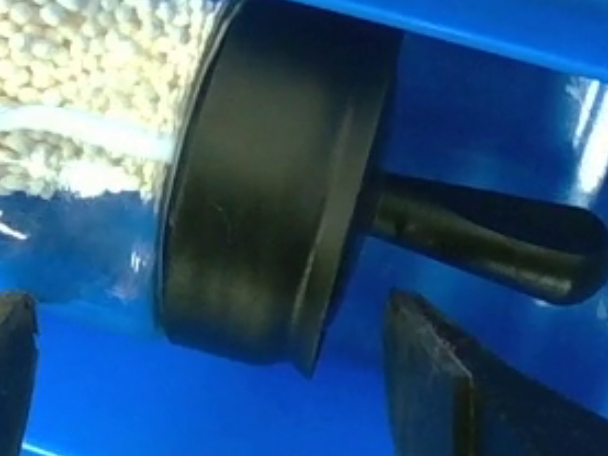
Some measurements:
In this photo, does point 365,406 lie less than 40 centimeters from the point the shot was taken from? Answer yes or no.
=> yes
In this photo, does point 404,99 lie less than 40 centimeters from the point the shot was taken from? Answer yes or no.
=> yes
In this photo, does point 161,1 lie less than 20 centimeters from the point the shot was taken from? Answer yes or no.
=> yes
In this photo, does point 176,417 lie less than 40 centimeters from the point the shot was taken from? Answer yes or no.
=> yes
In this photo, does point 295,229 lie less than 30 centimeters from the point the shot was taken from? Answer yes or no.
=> yes
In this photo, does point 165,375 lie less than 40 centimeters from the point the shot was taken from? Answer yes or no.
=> yes
